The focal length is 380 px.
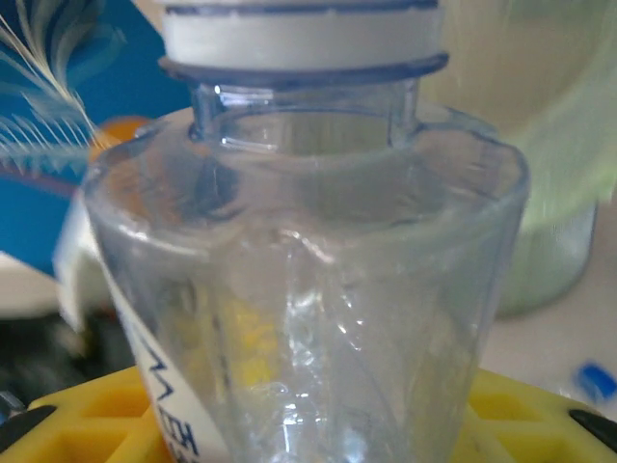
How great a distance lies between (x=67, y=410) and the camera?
63 mm

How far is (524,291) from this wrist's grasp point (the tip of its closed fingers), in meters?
0.356

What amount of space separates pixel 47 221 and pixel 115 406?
24.30 inches

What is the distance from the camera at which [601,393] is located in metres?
0.326

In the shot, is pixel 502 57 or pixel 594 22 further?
pixel 502 57

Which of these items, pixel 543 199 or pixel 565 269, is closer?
pixel 543 199

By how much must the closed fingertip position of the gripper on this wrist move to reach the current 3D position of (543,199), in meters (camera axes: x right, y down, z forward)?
(0.130, -0.052, 0.115)

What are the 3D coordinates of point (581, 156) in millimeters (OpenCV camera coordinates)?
(144, -39, 196)

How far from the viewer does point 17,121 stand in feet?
1.711

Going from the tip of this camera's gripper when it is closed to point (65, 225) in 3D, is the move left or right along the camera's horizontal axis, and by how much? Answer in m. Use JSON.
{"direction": "left", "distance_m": 0.379}

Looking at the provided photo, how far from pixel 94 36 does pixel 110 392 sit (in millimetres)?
643

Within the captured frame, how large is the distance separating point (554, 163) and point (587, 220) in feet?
0.589

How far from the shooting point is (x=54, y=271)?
1.944 ft

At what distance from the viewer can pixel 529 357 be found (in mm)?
398

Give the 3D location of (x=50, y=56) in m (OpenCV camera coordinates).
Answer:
(-0.361, -0.247, 0.528)

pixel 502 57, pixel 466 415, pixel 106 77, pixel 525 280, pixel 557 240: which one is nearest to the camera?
pixel 466 415

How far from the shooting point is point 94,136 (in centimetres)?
58.7

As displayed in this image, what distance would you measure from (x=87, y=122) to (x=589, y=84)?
0.622m

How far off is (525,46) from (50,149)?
24.44 inches

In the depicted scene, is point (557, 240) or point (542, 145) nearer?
point (542, 145)

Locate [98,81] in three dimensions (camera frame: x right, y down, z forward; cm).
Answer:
(-31.7, -22.9, 57.2)

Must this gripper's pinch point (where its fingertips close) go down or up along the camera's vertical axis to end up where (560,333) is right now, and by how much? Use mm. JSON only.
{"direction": "down", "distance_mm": 74}

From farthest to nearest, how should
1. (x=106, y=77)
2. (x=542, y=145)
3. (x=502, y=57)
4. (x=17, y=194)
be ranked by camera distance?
(x=106, y=77)
(x=17, y=194)
(x=502, y=57)
(x=542, y=145)

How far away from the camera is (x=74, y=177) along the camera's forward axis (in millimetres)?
580

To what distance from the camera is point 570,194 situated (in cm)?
20.9

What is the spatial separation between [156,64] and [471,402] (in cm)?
68.8

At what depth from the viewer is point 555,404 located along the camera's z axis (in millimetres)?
65
